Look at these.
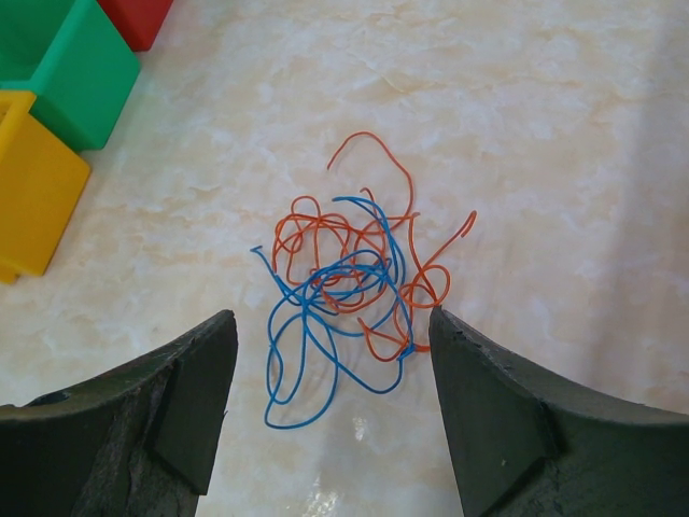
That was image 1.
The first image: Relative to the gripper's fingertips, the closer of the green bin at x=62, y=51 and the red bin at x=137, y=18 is the green bin.
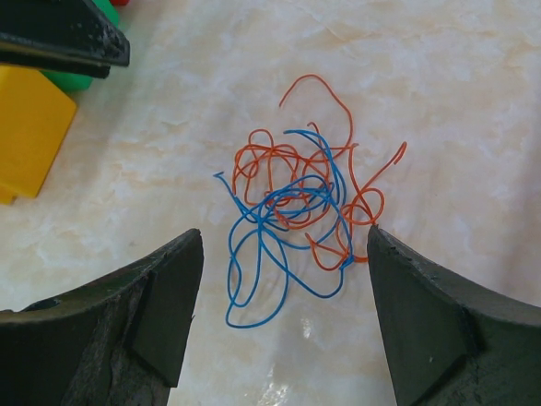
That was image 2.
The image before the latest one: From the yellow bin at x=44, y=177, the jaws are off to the right as seen in the photo.
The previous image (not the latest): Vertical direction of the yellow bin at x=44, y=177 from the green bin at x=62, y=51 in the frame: down
